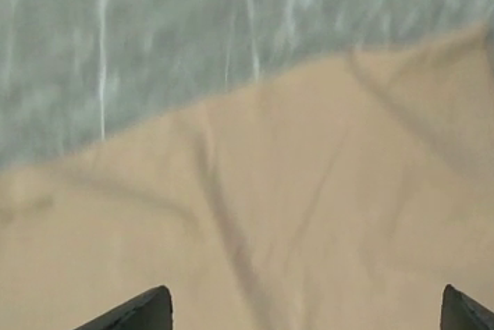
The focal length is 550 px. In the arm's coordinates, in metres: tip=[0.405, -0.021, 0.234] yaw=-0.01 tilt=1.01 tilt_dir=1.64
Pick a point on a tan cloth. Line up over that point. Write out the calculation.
Tan cloth: at (306, 208)
Spot straight below the gripper: (360, 304)
Gap right in the image ≈ -0.037 m
Gap up in the image ≈ 0.065 m
Image right, in the arm's axes = (cos(yaw), sin(yaw)) = (cos(-0.01), sin(-0.01)) = (1.000, -0.010)
Image up, in the arm's axes = (-sin(yaw), cos(yaw)) = (0.010, 1.000)
Move = gap right · image right + gap up · image up = -0.037 · (1.000, -0.010) + 0.065 · (0.010, 1.000) = (-0.036, 0.065) m
New position = tip + move = (0.405, -0.021) + (-0.036, 0.065) = (0.369, 0.044) m
Distance to move = √((-0.036)² + 0.065²) = 0.074 m
Lined up already (within 0.02 m)? 0.074 ≥ 0.02, so no
